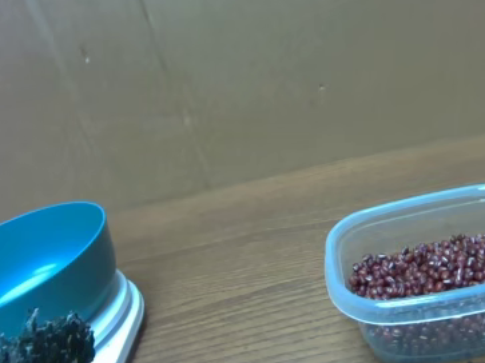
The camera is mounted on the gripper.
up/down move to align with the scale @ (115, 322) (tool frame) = 188 millimeters down
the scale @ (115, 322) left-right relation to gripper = left
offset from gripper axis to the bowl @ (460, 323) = 92 millimeters right; 116 millimeters down
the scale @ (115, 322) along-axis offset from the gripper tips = 208 millimeters
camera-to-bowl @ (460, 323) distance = 261 millimeters
